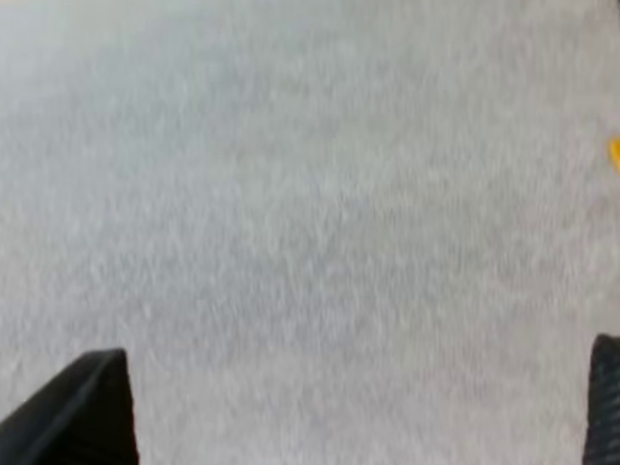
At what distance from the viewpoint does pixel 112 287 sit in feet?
1.48

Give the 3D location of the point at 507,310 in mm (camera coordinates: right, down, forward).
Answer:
(91, 36, 407)

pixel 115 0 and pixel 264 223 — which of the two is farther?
pixel 115 0

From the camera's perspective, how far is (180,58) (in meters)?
0.58

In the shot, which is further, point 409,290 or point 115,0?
point 115,0

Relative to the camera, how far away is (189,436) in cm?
38.6

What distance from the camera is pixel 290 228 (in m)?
0.46

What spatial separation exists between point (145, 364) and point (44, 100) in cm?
23.3

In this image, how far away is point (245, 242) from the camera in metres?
0.46

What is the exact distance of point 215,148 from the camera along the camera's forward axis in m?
0.52

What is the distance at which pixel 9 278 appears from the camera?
465 mm

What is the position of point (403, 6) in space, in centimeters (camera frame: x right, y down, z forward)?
(6.3, -15.3, 59.2)

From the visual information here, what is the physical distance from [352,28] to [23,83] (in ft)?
0.73

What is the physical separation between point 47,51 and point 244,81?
0.503 ft

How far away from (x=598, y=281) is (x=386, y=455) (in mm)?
132

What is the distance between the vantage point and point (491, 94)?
1.692ft

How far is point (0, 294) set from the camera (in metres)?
0.46

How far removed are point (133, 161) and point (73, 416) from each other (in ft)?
1.43

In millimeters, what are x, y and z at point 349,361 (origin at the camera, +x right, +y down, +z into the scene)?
(18, 58, 401)

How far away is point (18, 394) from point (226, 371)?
0.10m

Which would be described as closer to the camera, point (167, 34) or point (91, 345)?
point (91, 345)
